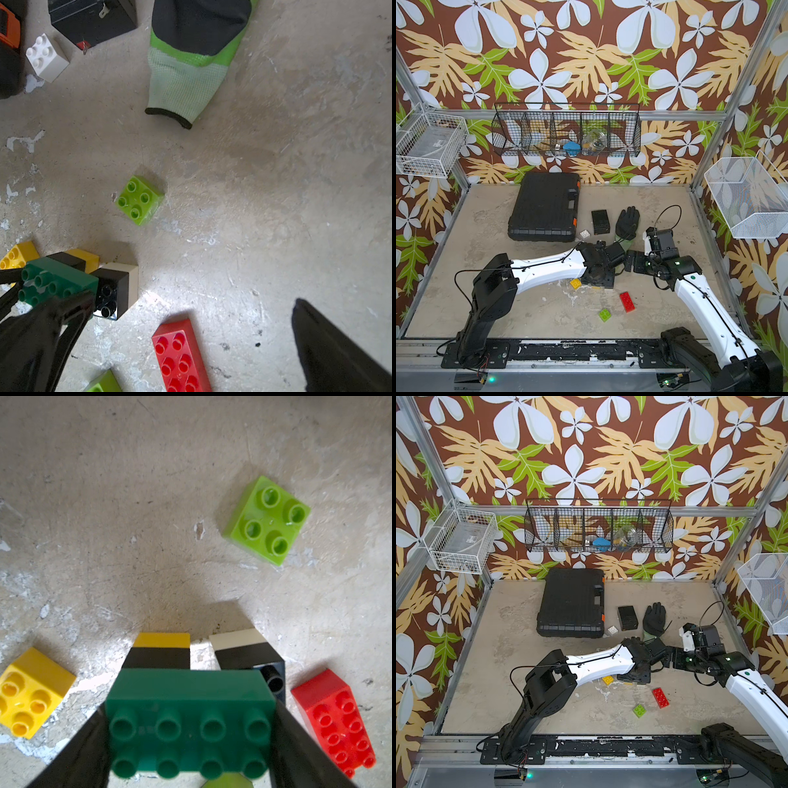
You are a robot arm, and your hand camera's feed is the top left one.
how far ahead along the gripper direction is the unfinished giraffe at pixel (113, 290)
Reply in plain English.
The unfinished giraffe at pixel (113, 290): 3.0 in.
how far ahead along the gripper direction is the white brick at pixel (46, 56)
Reply in plain English.
The white brick at pixel (46, 56): 8.6 in.
To center the gripper on the unfinished giraffe at pixel (113, 290), go left or right? Reply in plain English.
Left, that's it.
